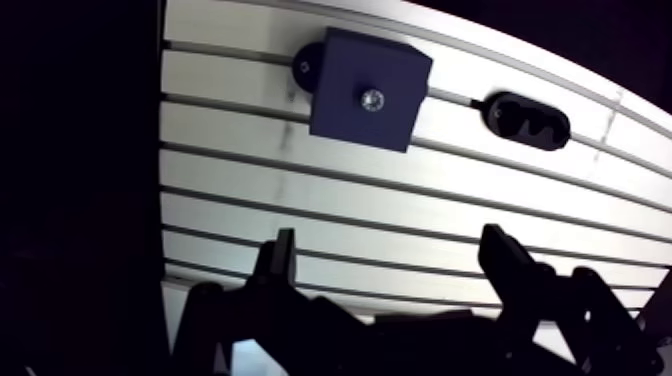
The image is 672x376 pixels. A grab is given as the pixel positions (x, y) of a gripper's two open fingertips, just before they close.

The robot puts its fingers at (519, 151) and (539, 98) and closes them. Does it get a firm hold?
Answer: Yes

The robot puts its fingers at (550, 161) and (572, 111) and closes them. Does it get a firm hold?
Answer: No

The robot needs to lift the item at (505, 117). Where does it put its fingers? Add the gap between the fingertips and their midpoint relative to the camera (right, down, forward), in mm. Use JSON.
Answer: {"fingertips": [[508, 86], [543, 155]], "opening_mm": 89, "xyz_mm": [201, -68, 331]}

